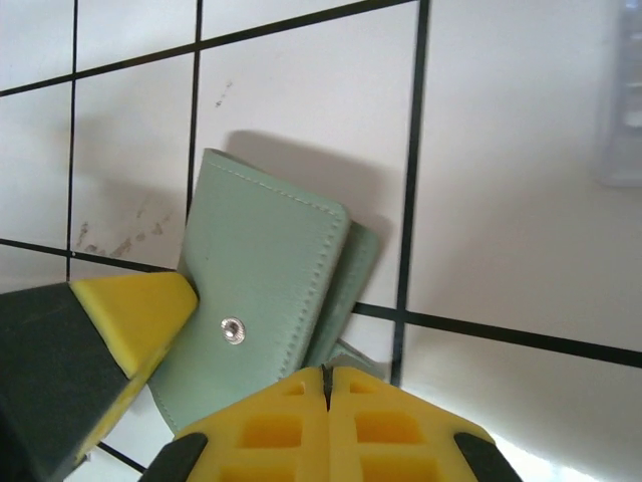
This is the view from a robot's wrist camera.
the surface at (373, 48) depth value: 0.13 m
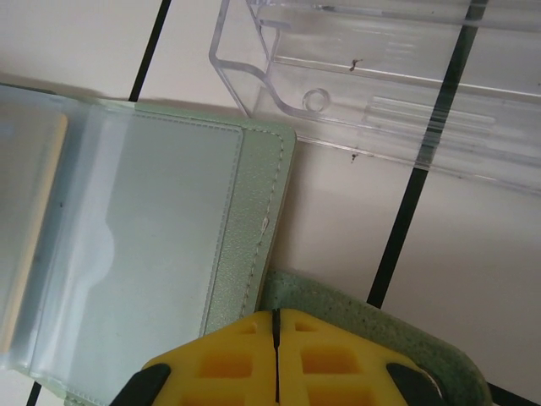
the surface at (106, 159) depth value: 0.11 m
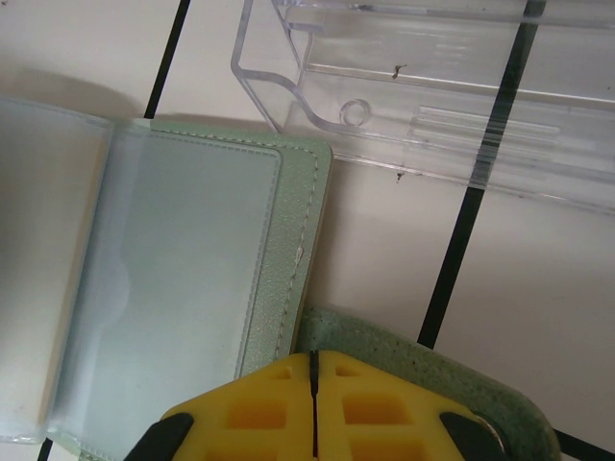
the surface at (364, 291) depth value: 0.09 m
